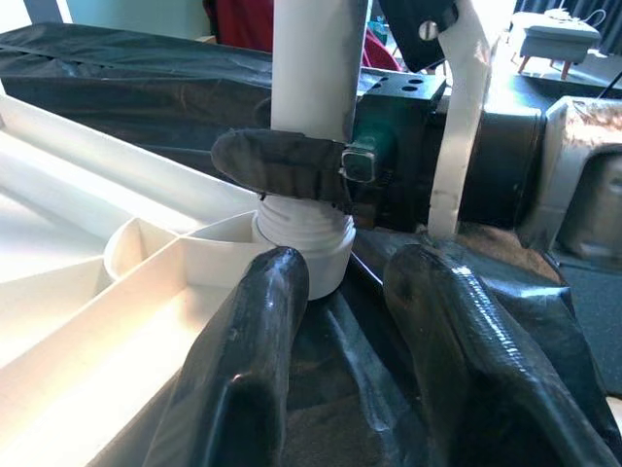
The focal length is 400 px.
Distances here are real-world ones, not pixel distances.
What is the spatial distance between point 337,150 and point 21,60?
1.418ft

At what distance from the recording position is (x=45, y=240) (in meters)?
0.203

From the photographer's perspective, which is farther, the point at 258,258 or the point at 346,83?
the point at 346,83

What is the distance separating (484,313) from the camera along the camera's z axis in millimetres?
64

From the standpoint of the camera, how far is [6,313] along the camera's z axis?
157mm

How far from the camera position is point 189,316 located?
0.562 ft

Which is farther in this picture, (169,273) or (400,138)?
(169,273)

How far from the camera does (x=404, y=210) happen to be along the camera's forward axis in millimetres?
149

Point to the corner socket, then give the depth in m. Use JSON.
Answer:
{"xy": [326, 271], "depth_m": 0.188}

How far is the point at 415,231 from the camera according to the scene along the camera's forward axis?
0.504 feet

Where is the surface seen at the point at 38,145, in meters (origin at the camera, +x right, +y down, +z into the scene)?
(-0.191, -0.060, 0.269)

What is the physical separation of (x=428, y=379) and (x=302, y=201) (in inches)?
4.21

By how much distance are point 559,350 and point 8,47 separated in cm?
58.4

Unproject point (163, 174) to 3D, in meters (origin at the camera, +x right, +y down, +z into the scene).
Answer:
(-0.092, -0.035, 0.237)

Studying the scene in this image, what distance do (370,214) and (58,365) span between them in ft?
0.419

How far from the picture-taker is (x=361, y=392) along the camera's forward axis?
0.160 meters

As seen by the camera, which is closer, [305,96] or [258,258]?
[258,258]

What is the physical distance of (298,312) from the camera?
0.291ft
